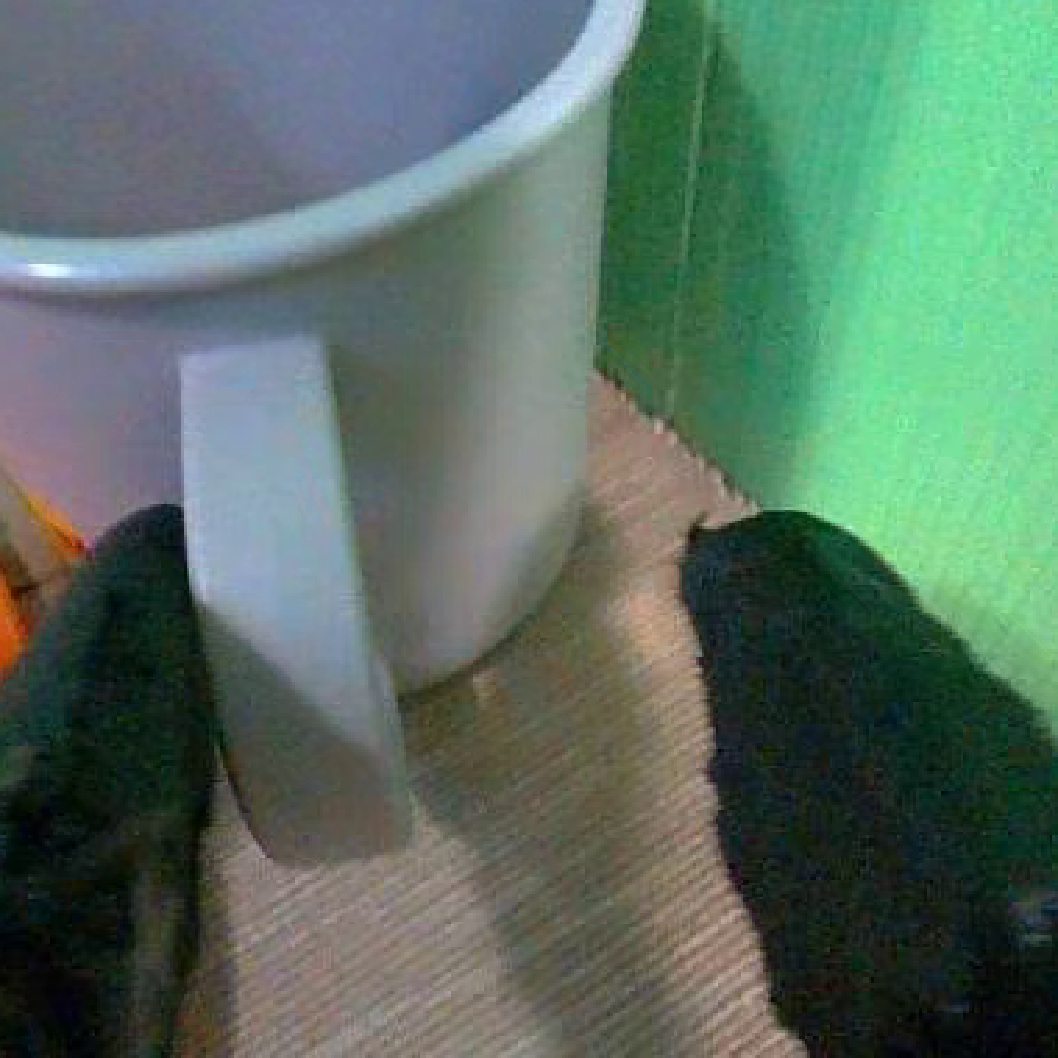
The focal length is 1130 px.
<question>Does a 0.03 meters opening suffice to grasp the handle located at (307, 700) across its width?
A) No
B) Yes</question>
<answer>B)</answer>
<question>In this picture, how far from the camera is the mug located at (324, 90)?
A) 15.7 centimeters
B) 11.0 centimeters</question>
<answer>A)</answer>
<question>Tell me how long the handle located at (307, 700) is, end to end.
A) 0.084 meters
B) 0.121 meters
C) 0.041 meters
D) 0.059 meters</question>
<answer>C)</answer>
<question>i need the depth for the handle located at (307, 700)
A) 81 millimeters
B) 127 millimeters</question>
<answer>A)</answer>
